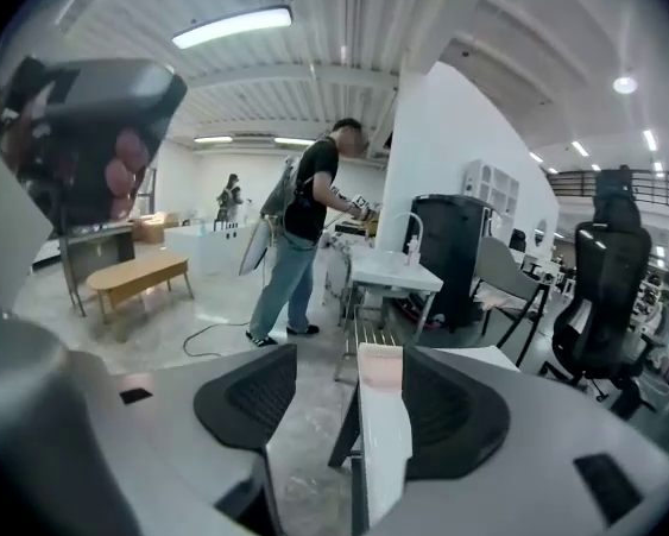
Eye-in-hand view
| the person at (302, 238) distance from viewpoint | 107.6 cm |
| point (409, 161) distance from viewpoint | 139.8 cm |
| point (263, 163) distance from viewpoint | 419.5 cm |
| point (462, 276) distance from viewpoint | 115.5 cm |
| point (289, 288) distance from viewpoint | 118.9 cm |
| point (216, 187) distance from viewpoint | 444.7 cm |
